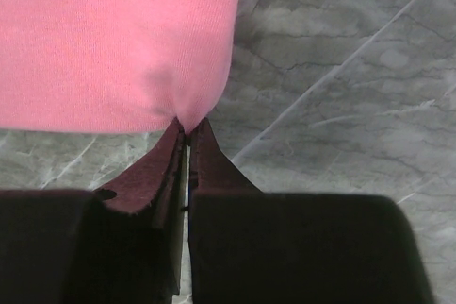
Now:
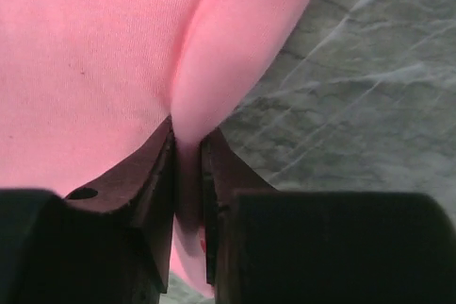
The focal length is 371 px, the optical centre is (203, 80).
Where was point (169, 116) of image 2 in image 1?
moved
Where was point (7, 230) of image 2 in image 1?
on the gripper
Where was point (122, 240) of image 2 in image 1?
on the gripper
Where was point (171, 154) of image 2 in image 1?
on the gripper
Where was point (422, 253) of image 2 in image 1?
on the gripper
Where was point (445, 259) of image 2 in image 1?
on the gripper
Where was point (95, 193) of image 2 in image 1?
on the gripper
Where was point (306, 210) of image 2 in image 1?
on the gripper
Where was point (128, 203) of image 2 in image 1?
on the gripper
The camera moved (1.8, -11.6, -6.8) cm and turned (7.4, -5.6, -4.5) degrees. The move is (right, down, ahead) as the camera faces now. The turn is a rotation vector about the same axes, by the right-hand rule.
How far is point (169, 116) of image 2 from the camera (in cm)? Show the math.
In image 1: it moved, so can't triangulate
Depth ≈ 14.0 cm
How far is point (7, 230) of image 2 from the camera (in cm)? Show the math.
In image 1: it moves with the camera, so can't triangulate
Depth ≈ 3.1 cm
